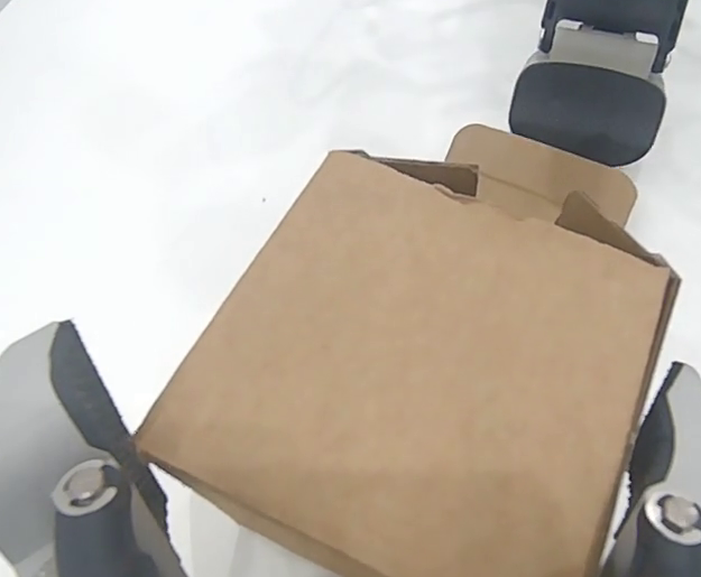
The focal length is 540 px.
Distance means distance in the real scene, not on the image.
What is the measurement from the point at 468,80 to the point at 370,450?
22.3 cm

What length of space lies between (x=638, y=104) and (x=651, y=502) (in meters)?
0.17

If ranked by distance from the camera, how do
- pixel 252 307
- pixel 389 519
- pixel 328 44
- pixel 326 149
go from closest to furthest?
pixel 389 519 → pixel 252 307 → pixel 326 149 → pixel 328 44

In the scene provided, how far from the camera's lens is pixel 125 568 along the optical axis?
7.1 cm

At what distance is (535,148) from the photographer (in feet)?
0.69

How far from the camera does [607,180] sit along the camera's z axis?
20.3cm

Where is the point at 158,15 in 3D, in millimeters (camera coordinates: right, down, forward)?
(-103, -147, 307)

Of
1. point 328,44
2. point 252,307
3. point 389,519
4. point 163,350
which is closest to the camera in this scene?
point 389,519

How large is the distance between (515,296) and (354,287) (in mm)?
31

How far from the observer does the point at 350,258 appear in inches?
4.30

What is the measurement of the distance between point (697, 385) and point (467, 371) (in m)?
0.05

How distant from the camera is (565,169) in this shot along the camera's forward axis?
0.674 ft

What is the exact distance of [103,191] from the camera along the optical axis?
238 mm

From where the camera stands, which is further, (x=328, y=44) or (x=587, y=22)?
(x=328, y=44)

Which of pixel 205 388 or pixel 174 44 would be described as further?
pixel 174 44

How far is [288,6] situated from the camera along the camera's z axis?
11.94 inches

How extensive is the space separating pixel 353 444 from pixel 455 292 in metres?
0.04

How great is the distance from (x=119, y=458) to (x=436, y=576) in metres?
0.06

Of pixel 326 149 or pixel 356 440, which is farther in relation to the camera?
pixel 326 149

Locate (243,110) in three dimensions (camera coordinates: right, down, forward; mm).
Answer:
(-49, -82, 260)

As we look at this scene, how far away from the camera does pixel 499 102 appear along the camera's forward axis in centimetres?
25.3

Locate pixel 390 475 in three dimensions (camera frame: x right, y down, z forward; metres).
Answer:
(0.006, 0.030, 0.085)

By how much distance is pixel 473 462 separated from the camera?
0.09m
